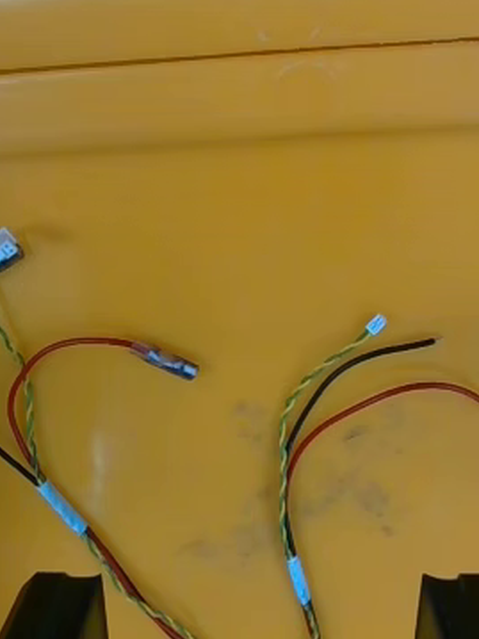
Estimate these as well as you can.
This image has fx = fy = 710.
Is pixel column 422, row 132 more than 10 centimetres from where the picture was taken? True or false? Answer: True
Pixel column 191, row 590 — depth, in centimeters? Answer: ~27 centimetres
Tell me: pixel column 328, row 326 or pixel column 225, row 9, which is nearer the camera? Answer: Pixel column 225, row 9
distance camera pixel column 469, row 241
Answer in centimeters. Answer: ~20 centimetres
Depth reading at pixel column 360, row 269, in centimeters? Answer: ~21 centimetres
